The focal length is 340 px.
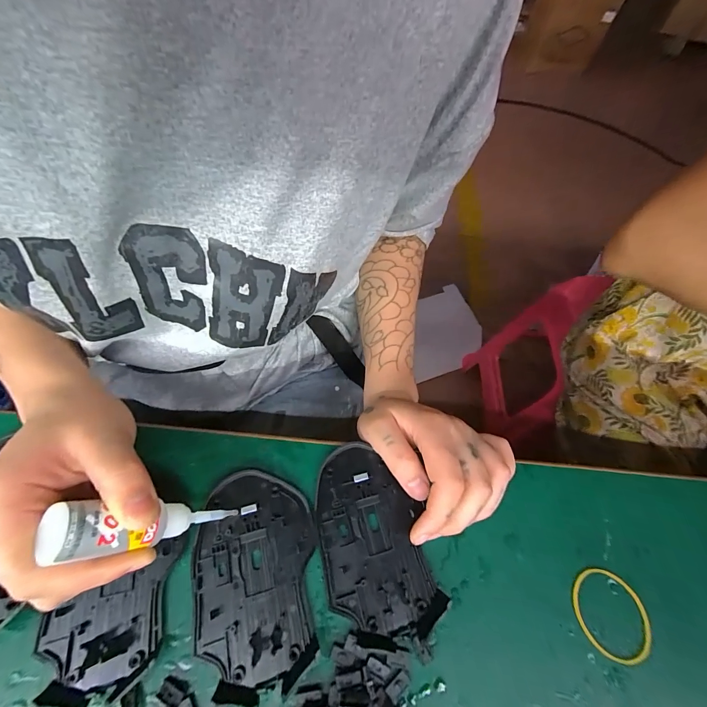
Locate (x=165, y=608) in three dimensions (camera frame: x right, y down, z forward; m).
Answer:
(-0.110, 0.149, 0.199)

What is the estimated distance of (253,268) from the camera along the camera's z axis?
200 millimetres

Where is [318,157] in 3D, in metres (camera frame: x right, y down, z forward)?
(-0.018, -0.102, 0.176)

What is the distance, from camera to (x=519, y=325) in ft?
2.907

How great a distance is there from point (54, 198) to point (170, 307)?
8.8 centimetres

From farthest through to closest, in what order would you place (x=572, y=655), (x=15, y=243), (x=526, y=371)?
1. (x=526, y=371)
2. (x=572, y=655)
3. (x=15, y=243)

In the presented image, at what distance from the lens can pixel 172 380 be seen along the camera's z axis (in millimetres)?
329

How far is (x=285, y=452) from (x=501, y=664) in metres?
0.182

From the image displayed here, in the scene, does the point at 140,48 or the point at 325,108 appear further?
the point at 325,108

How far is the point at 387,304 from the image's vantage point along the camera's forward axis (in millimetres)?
333

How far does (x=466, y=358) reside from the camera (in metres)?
1.101

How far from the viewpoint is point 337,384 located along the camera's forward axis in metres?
0.419

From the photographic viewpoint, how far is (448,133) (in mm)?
227

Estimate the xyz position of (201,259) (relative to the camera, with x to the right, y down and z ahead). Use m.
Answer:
(-0.090, -0.056, 0.201)

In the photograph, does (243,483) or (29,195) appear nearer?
(29,195)

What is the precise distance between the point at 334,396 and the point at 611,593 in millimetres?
290

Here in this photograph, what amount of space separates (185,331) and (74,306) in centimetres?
6.5

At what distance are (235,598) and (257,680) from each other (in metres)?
0.040

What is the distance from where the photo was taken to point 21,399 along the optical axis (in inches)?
8.10

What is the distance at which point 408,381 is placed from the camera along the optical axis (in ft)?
1.021

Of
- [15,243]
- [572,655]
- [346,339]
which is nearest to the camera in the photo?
[15,243]

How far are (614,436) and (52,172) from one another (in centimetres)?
64.0

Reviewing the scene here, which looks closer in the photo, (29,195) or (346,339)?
(29,195)
